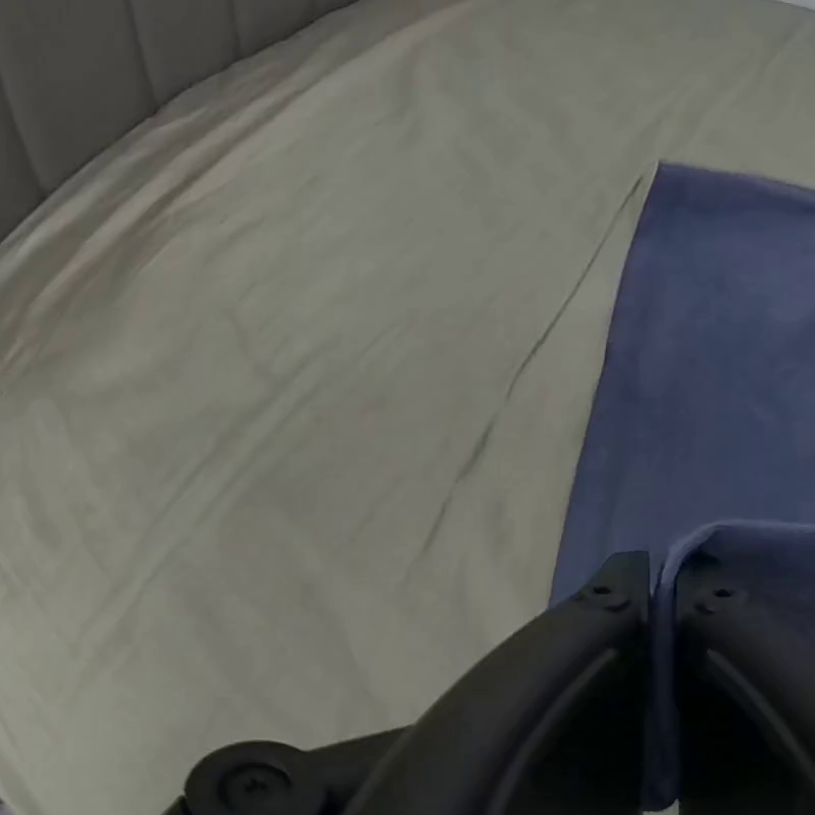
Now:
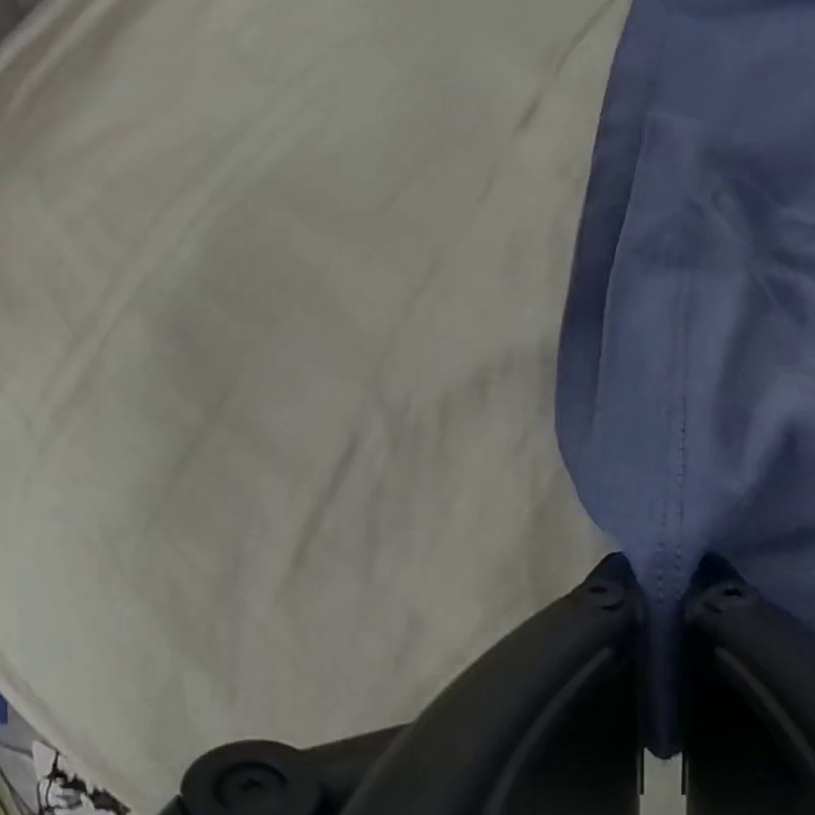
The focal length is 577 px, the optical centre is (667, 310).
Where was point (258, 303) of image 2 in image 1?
[267, 595]
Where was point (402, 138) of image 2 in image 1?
[377, 462]
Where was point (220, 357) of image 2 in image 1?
[240, 633]
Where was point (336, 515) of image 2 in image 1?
hidden
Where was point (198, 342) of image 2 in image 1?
[220, 617]
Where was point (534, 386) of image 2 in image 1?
hidden
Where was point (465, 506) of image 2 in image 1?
hidden
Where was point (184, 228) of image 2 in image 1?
[201, 512]
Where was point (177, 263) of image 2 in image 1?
[197, 543]
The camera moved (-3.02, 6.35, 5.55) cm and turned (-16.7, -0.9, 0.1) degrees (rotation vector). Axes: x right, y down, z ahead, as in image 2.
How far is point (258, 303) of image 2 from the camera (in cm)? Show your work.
Same point in image 1: (267, 595)
Lens distortion: too large to triangulate
Depth by eye ≈ 15.8 cm
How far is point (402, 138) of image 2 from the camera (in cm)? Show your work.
Same point in image 1: (377, 462)
Lens distortion: too large to triangulate
Depth by eye ≈ 19.7 cm
